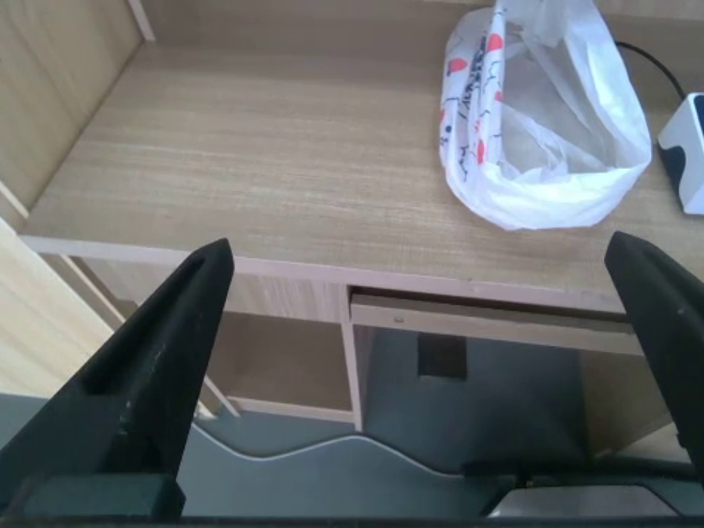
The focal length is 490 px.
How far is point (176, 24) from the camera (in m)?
0.656
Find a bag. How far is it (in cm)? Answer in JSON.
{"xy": [546, 147], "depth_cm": 52.6}
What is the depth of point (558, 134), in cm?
53.3
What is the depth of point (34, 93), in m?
0.470
